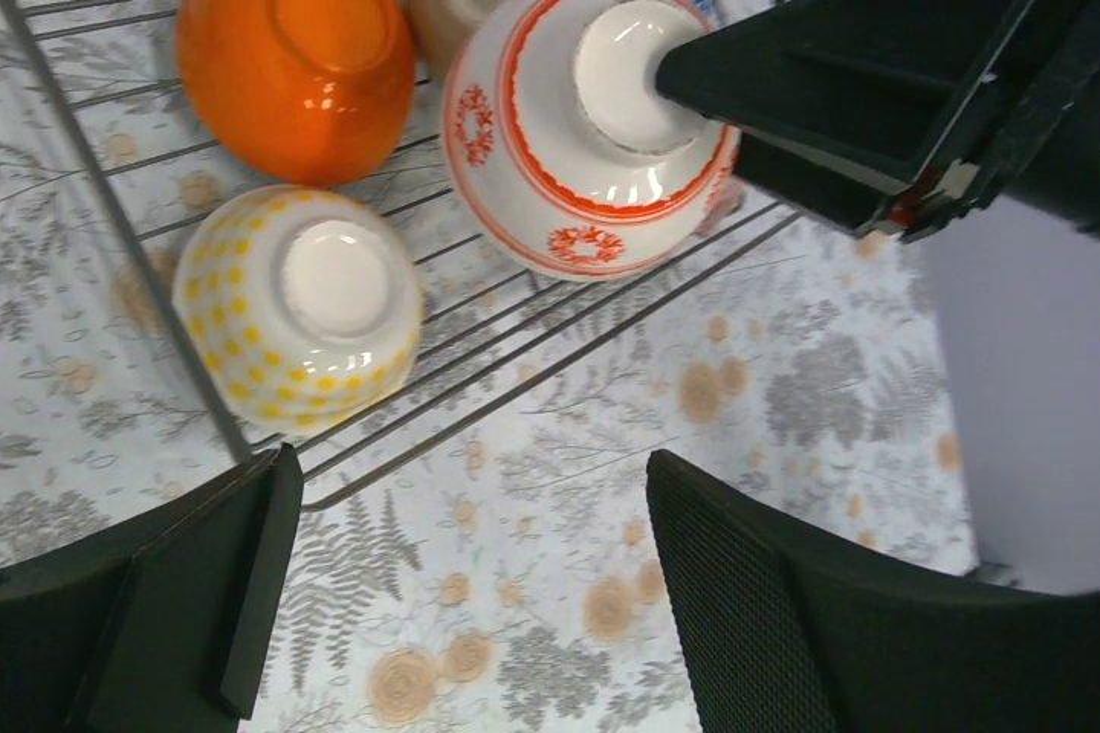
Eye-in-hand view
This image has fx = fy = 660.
Operator: Suppose the image is cut in two down the middle and only the right piece is saved. Is the yellow-dotted bowl seen at (297, 293) in the saved piece?
A. no
B. yes
Robot: A
Operator: Of the two sideways gaps around the yellow-dotted bowl seen at (297, 293), is the gap to the left border the larger one?
A. yes
B. no
Robot: B
